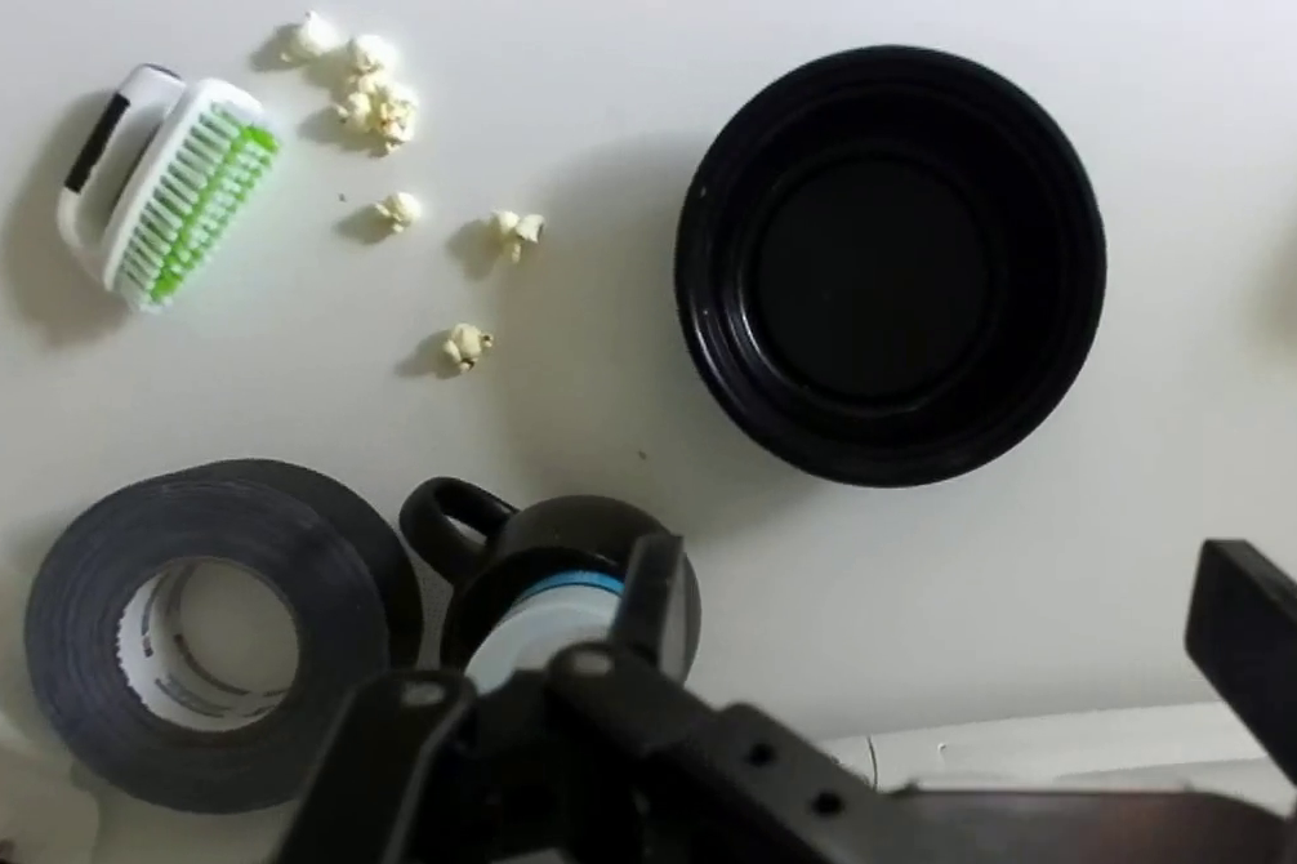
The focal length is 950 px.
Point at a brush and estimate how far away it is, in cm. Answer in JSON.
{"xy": [190, 187], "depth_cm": 39.7}
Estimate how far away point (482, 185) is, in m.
0.434
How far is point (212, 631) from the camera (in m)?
0.456
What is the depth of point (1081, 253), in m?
0.404
